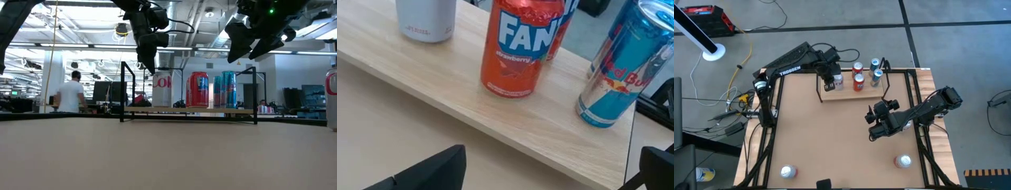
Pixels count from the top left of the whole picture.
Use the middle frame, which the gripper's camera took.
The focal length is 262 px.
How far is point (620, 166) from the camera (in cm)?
26.9
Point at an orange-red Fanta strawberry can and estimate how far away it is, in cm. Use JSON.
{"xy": [517, 34], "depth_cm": 22.2}
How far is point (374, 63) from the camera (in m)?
0.276
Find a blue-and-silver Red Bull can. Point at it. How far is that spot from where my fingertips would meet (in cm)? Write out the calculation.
Where the fingertips would meet: pixel (557, 156), depth ≈ 10.9 cm
Blue-and-silver Red Bull can: pixel (630, 62), depth ≈ 23.9 cm
Forward = object depth − fingertip depth = 23.9 − 10.9 = 13.0 cm
Right of the fingertips ≈ 8.0 cm
Down from the fingertips ≈ -6.4 cm
Straight-line distance = √(forward² + right² + down²) = √(13.0² + 8.0² + (-6.4)²) = 16.6 cm
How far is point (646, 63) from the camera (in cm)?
23.4
